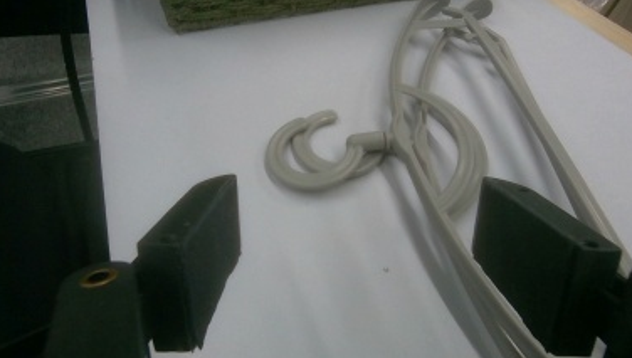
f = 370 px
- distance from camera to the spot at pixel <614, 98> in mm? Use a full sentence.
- The spot at pixel <614, 98> appears at a camera distance of 322 mm.
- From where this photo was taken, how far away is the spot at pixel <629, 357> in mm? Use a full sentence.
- The distance from the camera to the spot at pixel <629, 357> comes out to 62 mm.
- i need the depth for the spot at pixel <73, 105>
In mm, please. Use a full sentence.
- Seen from the camera, the spot at pixel <73, 105> lies at a depth of 1169 mm.
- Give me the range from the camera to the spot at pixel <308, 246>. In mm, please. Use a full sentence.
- The range from the camera to the spot at pixel <308, 246> is 214 mm.
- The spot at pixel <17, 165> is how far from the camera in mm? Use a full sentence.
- From the viewpoint of this photo, the spot at pixel <17, 165> is 269 mm away.
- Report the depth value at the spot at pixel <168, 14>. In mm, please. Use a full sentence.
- The range from the camera to the spot at pixel <168, 14> is 320 mm.
